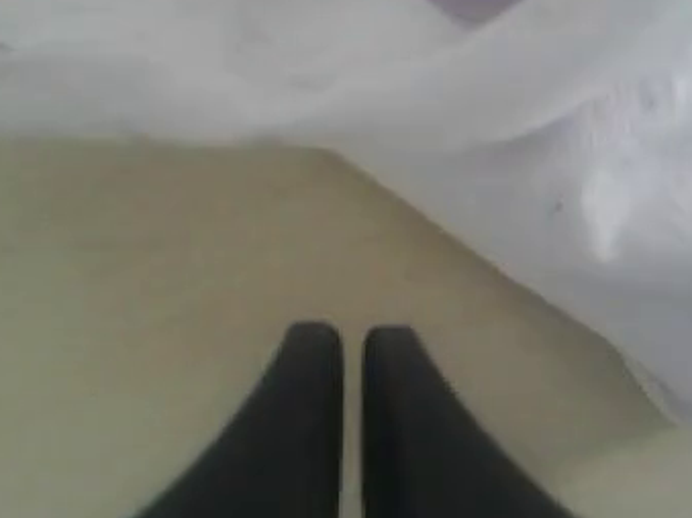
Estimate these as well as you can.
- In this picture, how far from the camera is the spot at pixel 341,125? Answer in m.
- Approximately 0.205 metres.
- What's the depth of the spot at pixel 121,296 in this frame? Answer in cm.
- Approximately 20.0 centimetres.
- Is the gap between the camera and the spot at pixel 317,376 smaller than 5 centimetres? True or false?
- False
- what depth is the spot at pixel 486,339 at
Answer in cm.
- It's roughly 22.5 centimetres from the lens.
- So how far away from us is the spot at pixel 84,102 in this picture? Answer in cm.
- 19.6 centimetres.
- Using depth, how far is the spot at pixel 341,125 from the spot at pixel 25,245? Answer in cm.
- Just about 6.6 centimetres.
